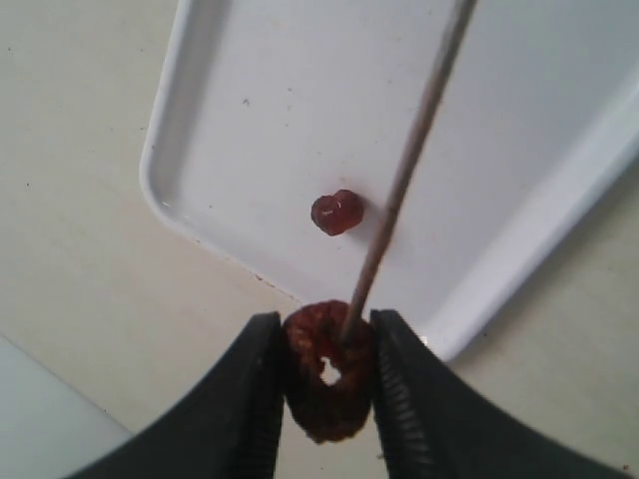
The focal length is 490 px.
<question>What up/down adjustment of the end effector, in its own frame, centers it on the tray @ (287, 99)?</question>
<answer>4.3 cm up</answer>
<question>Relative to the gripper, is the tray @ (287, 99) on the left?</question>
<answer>yes</answer>
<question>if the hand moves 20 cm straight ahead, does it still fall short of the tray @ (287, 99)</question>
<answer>no</answer>
